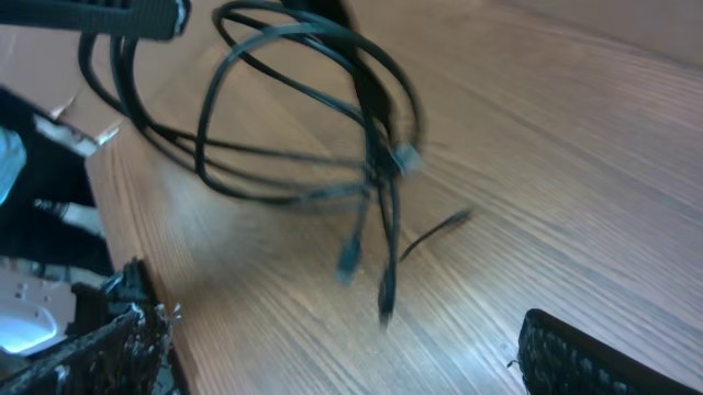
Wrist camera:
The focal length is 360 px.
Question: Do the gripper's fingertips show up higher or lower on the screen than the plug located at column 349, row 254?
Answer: lower

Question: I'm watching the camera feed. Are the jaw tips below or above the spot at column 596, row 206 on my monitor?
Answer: below

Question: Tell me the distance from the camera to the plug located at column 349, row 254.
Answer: 48.2 centimeters

